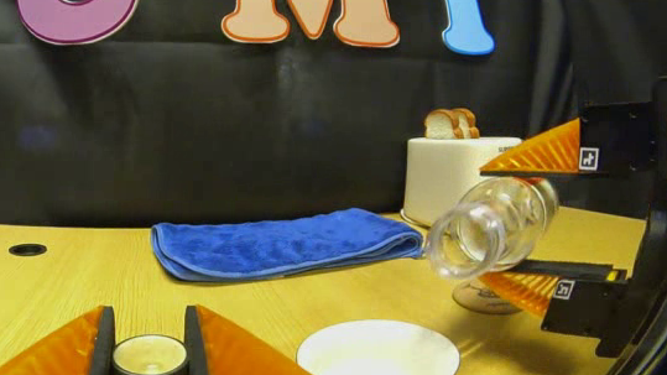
The camera is separated from point column 66, row 102 by 0.489 meters.
The camera is separated from point column 248, row 212 by 0.656 meters.
The camera is separated from point column 177, row 290 by 0.374 meters.
The camera is separated from point column 390, row 61 by 0.717 meters.
The camera is separated from point column 481, row 156 by 0.558 meters.
